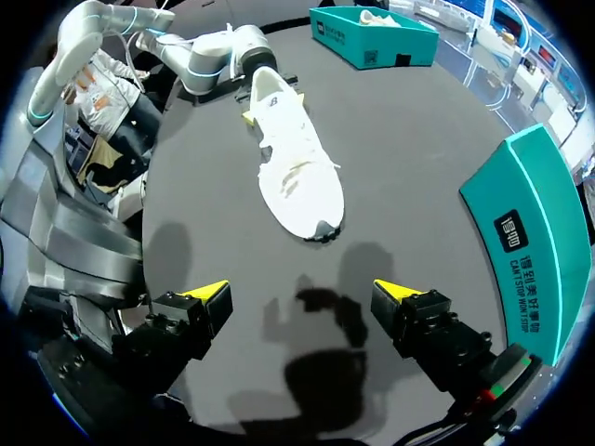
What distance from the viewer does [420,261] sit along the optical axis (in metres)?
0.235

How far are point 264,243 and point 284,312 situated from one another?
0.103 meters

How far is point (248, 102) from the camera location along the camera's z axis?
0.337m

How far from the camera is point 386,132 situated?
0.322m

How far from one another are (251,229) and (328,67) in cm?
47.7

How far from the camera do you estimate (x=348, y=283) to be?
243 millimetres

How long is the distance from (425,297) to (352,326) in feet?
0.602

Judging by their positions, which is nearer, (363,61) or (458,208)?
(458,208)

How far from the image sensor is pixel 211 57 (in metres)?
0.325

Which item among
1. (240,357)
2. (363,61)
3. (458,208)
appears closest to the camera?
(240,357)

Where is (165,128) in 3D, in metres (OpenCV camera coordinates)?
(-0.414, -0.260, 0.458)

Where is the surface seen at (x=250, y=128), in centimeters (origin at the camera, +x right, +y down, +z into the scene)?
(-10.6, -17.8, 37.6)

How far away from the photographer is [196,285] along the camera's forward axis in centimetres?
27.4

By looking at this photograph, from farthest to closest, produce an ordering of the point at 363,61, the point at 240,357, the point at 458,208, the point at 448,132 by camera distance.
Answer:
the point at 363,61, the point at 448,132, the point at 458,208, the point at 240,357

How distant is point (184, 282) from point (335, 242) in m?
0.257

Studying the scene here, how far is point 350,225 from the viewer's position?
0.271 m

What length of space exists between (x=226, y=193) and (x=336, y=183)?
19.4cm

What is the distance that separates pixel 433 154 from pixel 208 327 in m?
0.393

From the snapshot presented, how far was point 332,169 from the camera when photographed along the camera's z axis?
241 mm

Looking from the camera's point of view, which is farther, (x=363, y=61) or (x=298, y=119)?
(x=363, y=61)

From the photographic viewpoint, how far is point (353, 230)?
0.880 feet

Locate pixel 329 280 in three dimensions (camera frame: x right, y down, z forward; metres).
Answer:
(0.037, 0.088, 0.249)

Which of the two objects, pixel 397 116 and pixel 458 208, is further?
pixel 397 116
